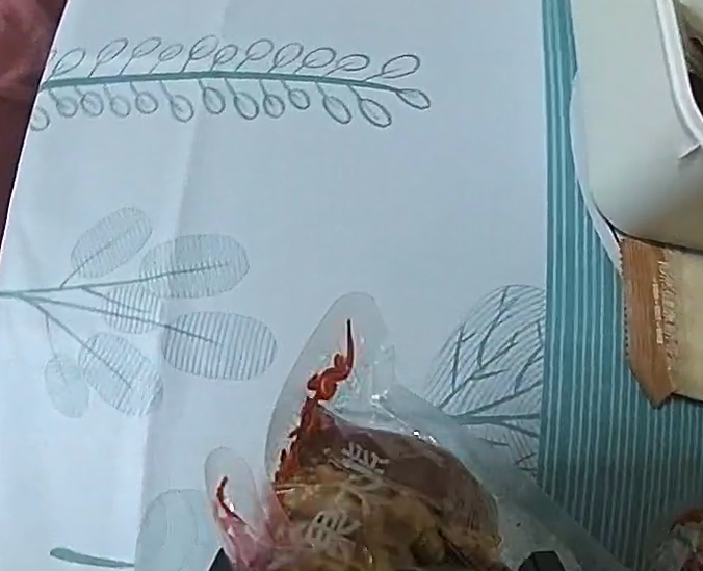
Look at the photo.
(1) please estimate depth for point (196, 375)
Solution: 22.2 cm
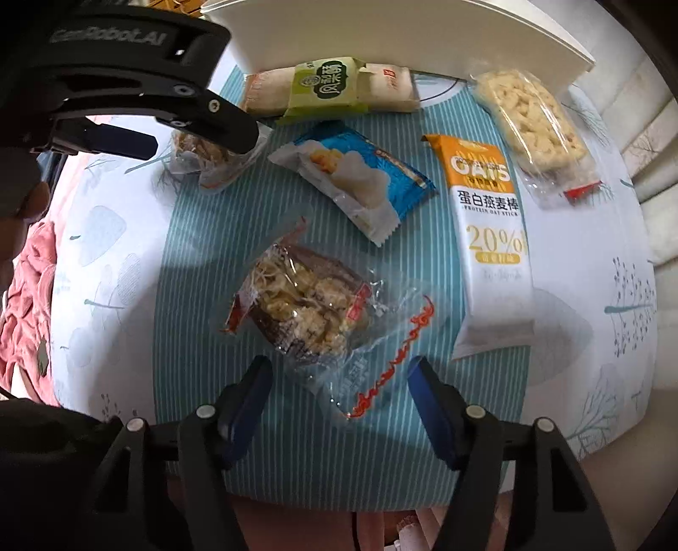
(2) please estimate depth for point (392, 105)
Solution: 13.6 cm
